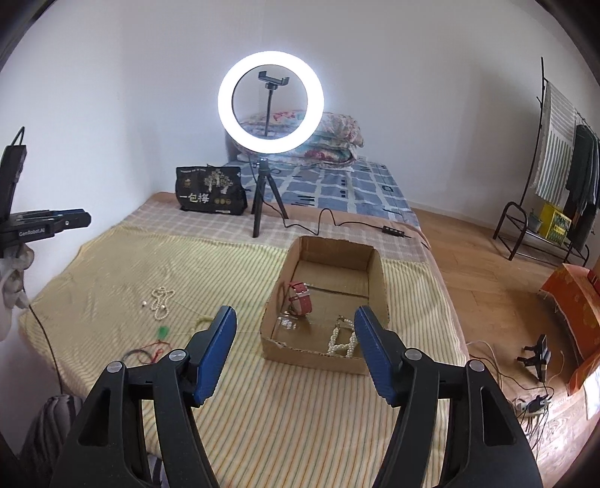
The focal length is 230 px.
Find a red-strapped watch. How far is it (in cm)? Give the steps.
Position in the image: (300, 304)
Edges: (297, 282), (302, 316)
Size in pixels = sqrt((302 - 297)**2 + (316 - 282)**2) = 34 px
Actual size ~ 5.5 cm
Depth = focal length * actual size / size in pixels = 230 * 5.5 / 34 = 37.2 cm
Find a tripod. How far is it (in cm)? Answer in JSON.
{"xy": [272, 83], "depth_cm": 41.6}
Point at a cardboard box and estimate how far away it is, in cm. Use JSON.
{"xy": [342, 273], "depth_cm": 47.4}
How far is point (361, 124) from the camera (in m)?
1.477
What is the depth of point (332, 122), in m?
1.088
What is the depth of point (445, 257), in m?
1.152
